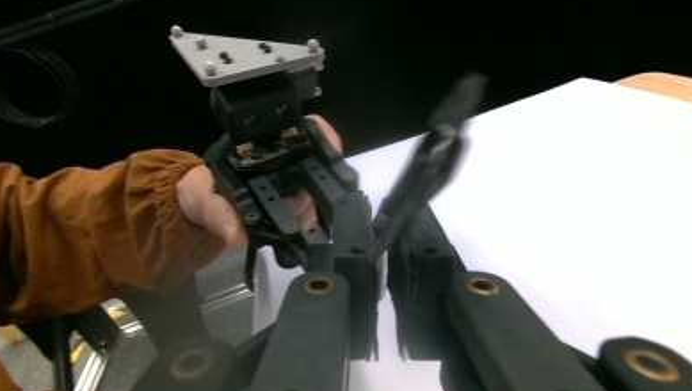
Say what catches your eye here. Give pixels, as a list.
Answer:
- stick (424, 178)

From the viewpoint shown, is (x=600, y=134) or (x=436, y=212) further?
(x=600, y=134)

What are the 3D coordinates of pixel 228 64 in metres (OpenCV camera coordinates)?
(-0.062, -0.069, 0.203)

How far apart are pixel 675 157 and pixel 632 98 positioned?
147mm

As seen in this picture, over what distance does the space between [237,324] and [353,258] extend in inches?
51.42

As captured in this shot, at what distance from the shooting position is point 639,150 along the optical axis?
0.375m

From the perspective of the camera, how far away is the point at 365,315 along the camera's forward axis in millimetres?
78

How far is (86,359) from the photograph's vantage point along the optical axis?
1306mm

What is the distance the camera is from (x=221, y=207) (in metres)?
0.219

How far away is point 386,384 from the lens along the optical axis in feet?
0.804

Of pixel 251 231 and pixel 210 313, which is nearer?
pixel 251 231

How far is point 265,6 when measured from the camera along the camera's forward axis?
78.2cm

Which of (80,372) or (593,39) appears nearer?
(593,39)

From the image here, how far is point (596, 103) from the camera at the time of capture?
1.573ft

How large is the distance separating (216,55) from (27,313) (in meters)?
0.337

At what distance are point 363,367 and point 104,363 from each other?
1.390 m

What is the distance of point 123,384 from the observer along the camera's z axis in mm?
1193

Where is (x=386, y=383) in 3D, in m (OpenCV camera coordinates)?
(0.026, 0.120, 0.246)
